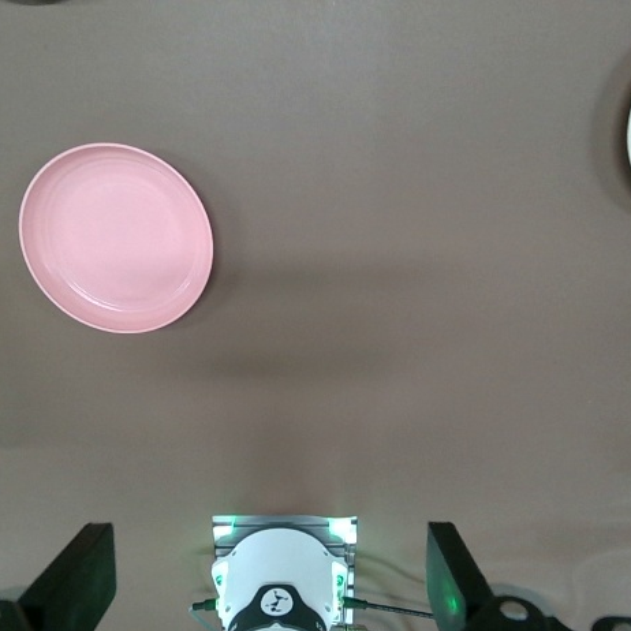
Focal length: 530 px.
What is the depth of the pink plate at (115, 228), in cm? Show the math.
Real span ≈ 19.8 cm
Edges: (44, 166), (187, 309)
Span in pixels = √((187 − 44)² + (309 − 166)²) = 202 px
Distance = focal length × real span ÷ span in pixels = 530 × 19.8 ÷ 202 = 52.0 cm
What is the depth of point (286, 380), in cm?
63.2
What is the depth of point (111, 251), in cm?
57.1
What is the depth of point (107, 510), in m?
0.70
